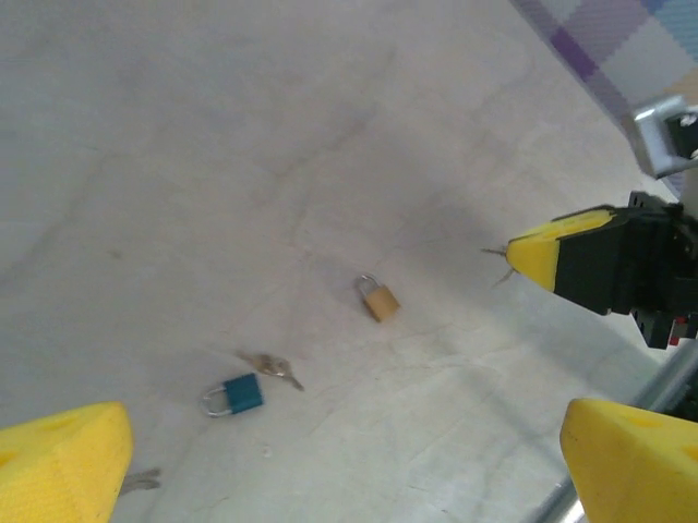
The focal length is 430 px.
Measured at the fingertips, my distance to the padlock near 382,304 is 0.28m.
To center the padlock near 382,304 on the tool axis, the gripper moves 0.03m to the right and 0.12m down.
